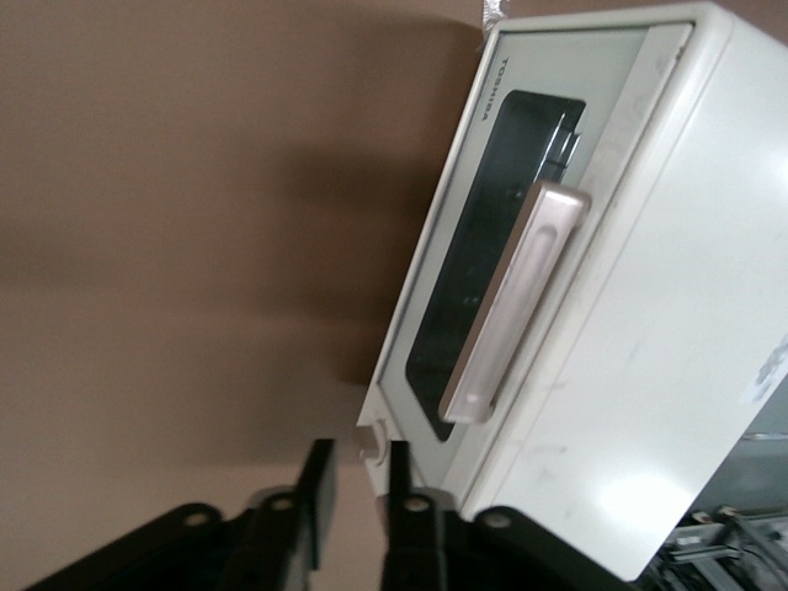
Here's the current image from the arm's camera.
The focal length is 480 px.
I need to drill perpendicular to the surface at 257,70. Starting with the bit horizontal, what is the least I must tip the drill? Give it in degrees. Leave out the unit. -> 90
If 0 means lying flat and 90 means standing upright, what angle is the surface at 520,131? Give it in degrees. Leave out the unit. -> 87
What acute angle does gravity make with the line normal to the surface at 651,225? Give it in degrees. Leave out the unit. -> 3
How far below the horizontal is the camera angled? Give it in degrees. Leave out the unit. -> 57
